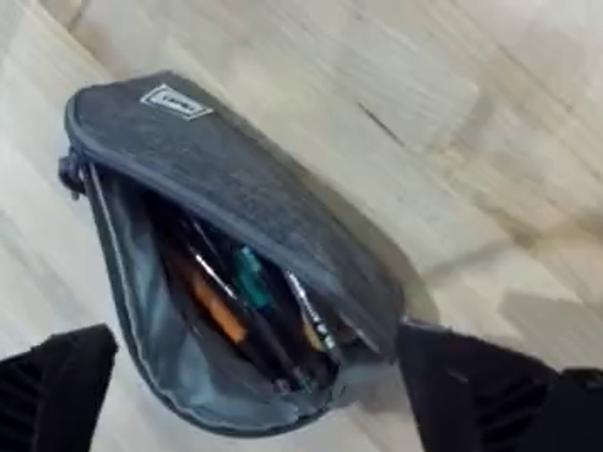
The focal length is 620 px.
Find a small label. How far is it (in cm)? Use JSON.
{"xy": [166, 99], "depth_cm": 34.6}
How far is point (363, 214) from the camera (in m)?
0.35
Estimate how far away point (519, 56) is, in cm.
30.5
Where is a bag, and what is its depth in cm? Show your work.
Pixel: (163, 153)
Edges: (66, 115), (338, 403)
Size in pixels = √((338 - 66)² + (403 - 115)²) = 396 px
Physical size ≈ 20.7 cm
Distance from the camera = focal length · physical size / size in pixels = 620 · 20.7 / 396 = 32.4 cm
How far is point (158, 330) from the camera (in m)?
0.33
